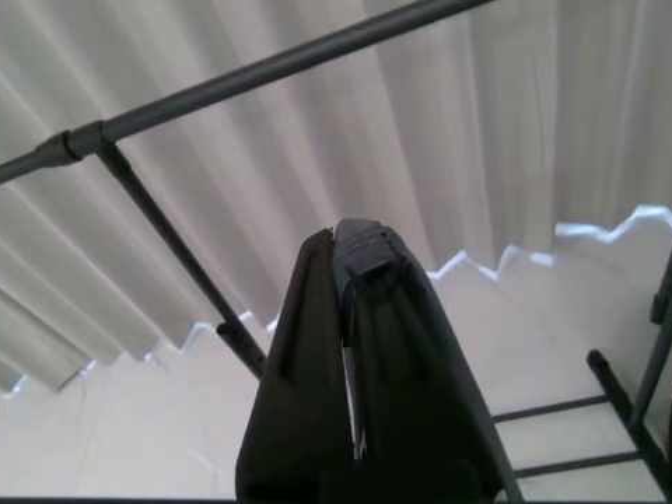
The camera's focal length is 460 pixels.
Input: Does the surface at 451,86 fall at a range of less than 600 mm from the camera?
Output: No.
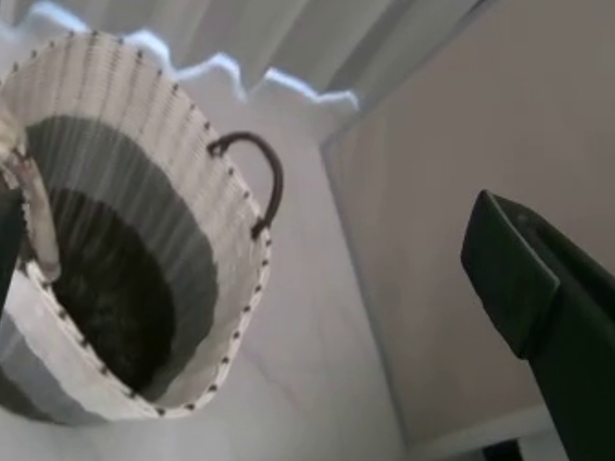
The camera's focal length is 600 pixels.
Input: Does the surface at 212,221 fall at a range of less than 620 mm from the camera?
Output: No.
